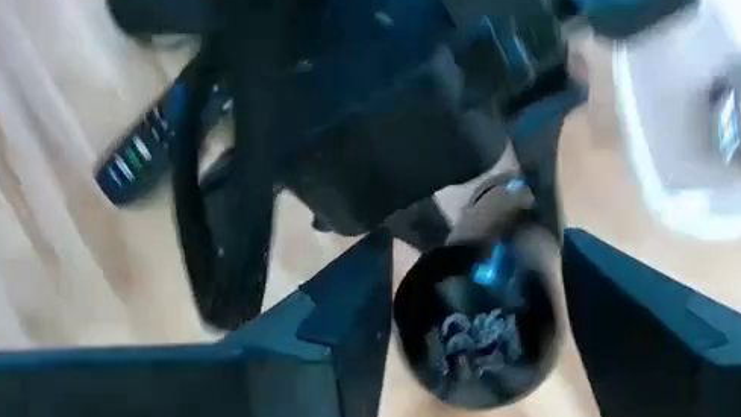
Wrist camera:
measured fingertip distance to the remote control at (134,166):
0.362m
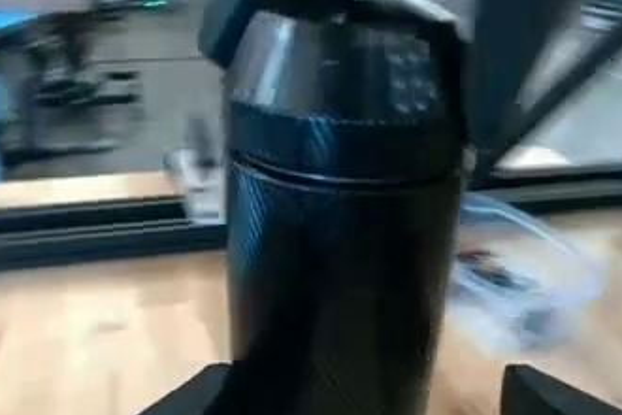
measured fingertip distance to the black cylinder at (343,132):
0.050m
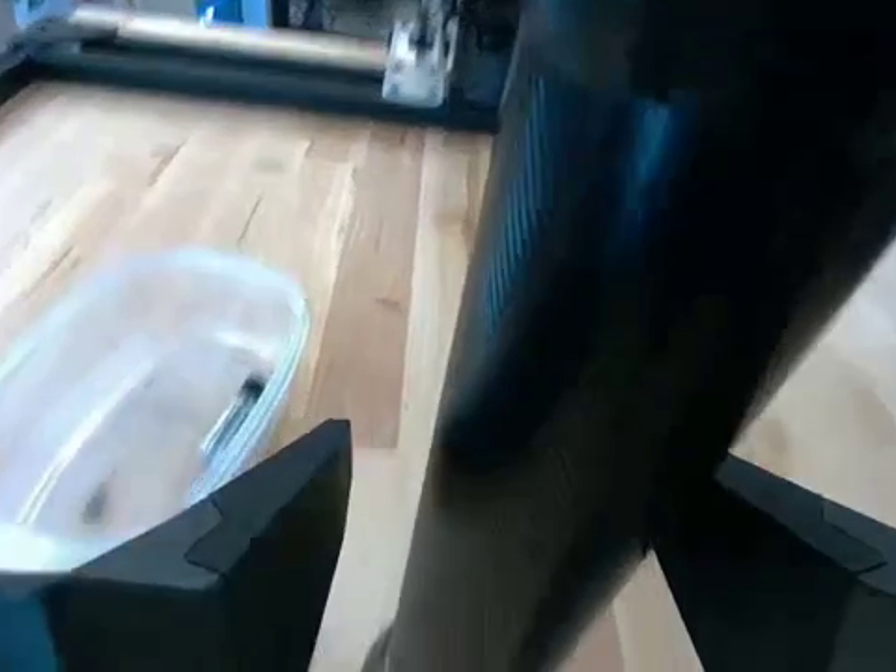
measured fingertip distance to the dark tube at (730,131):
0.072m
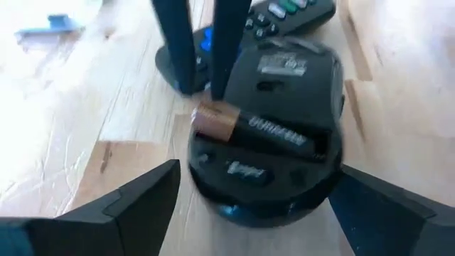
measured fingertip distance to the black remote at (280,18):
0.113m
